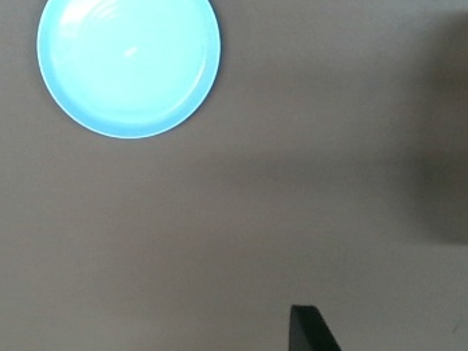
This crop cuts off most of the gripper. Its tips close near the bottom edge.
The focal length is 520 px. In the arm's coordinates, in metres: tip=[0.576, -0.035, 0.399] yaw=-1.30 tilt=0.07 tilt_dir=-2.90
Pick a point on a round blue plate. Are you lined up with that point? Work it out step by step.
Round blue plate: at (129, 38)
Spot straight below the gripper: (159, 135)
Gap right in the picture ≈ -0.028 m
Gap up in the picture ≈ 0.103 m
Picture right, in the arm's axes = (cos(yaw), sin(yaw)) = (cos(-1.30), sin(-1.30)) = (0.267, -0.964)
Picture up, in the arm's axes = (-sin(yaw), cos(yaw)) = (0.964, 0.267)
Move = gap right × picture right + gap up × picture up = -0.028 × (0.267, -0.964) + 0.103 × (0.964, 0.267) = (0.092, 0.054) m
New position = tip + move = (0.576, -0.035) + (0.092, 0.054) = (0.668, 0.019) m
Distance to move = √(0.092² + 0.054²) = 0.107 m
Lined up (within 0.02 m)? 0.107 ≥ 0.02, so no
